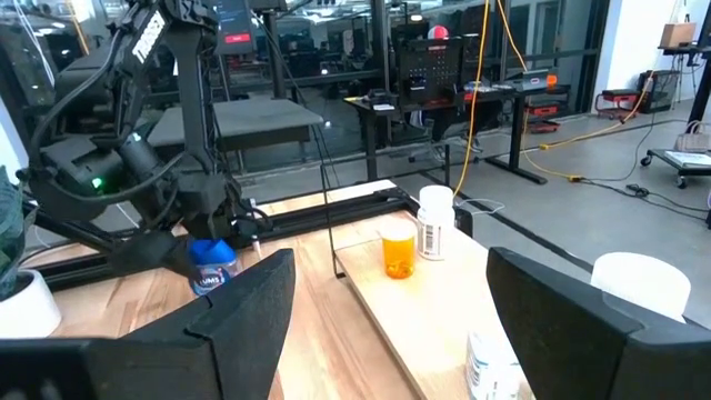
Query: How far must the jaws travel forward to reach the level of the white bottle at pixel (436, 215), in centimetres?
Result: 34.3
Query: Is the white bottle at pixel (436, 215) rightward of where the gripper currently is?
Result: yes
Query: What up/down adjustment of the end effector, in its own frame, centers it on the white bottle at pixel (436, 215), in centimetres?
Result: 12.9 down
